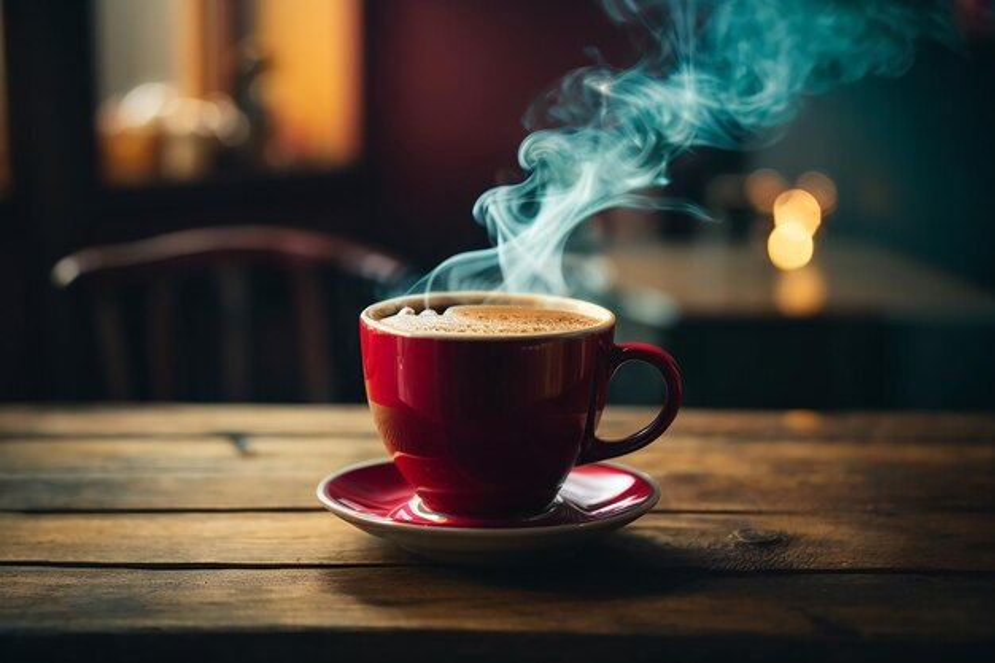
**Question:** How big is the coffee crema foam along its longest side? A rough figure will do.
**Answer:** 9 centimeters.

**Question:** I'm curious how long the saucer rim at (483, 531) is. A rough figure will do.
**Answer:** 12 centimeters.

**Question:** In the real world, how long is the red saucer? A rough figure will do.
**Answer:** 12 centimeters.

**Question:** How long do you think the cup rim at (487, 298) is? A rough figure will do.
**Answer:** 10 centimeters.

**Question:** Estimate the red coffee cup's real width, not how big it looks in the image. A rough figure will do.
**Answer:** 11 centimeters.

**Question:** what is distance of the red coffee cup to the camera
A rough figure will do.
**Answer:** 65 centimeters.

